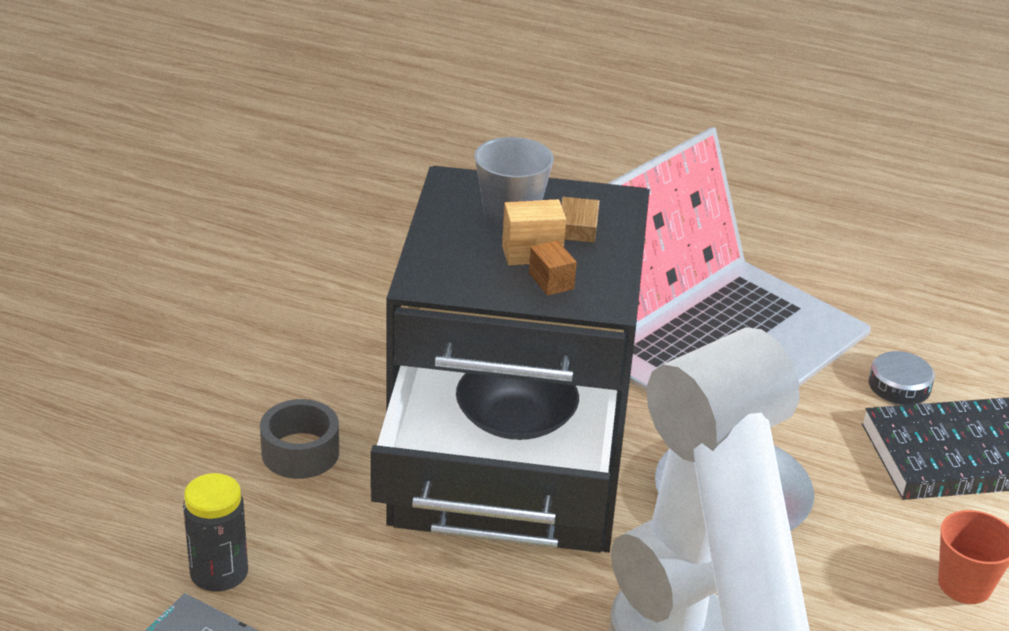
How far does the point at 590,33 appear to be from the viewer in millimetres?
3011

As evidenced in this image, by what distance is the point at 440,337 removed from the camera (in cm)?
170.2

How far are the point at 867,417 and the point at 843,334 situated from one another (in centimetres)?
19.1

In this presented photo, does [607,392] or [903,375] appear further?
[903,375]

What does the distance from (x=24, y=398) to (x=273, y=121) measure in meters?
0.80

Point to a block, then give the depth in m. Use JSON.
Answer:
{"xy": [530, 228], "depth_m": 1.732}

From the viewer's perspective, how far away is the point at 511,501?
5.401ft

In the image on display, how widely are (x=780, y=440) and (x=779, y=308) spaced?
0.933 ft

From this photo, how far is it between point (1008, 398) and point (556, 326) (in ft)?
2.48

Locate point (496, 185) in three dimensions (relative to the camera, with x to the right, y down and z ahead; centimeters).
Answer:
(-0.9, -14.7, 178.0)

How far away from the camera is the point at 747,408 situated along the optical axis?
1.49 metres

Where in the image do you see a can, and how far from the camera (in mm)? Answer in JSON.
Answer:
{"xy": [901, 378], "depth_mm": 2117}

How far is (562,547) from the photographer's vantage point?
73.26 inches

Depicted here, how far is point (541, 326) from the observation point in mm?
1683

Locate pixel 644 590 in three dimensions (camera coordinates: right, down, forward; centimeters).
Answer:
(14.9, 29.3, 167.1)

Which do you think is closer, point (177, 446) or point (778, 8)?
point (177, 446)

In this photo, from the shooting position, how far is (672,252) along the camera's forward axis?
2260 millimetres

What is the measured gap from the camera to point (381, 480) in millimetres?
1652

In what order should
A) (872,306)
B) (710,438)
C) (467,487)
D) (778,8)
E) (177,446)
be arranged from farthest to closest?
(778,8) → (872,306) → (177,446) → (467,487) → (710,438)
